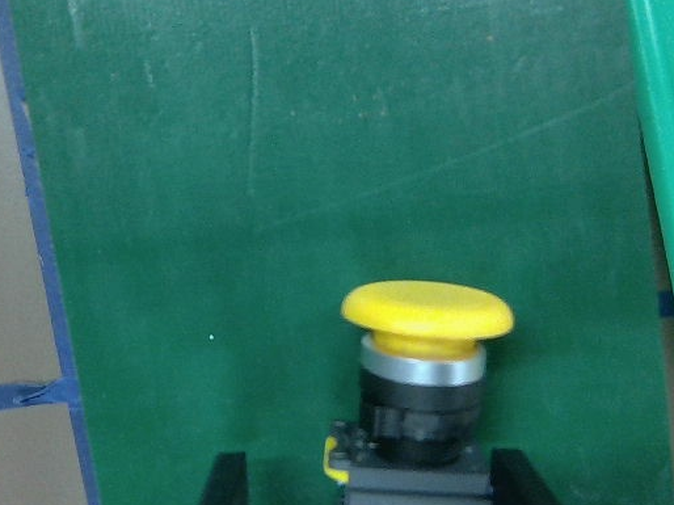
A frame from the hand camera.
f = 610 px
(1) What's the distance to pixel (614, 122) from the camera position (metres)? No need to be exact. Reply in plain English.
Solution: Estimated at 0.15 meters.
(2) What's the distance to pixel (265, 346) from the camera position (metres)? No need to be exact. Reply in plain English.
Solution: Estimated at 0.15 meters.
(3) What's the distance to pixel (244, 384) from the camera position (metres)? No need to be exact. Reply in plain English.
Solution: Estimated at 0.15 meters.
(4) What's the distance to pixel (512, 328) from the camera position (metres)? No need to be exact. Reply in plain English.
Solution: Estimated at 0.15 meters.
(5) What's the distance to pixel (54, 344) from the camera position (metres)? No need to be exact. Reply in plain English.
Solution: Estimated at 0.22 meters.
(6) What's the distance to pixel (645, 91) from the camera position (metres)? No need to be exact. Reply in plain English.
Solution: Estimated at 0.19 meters.
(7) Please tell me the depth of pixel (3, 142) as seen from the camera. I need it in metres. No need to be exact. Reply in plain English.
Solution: Roughly 0.22 meters from the viewpoint.
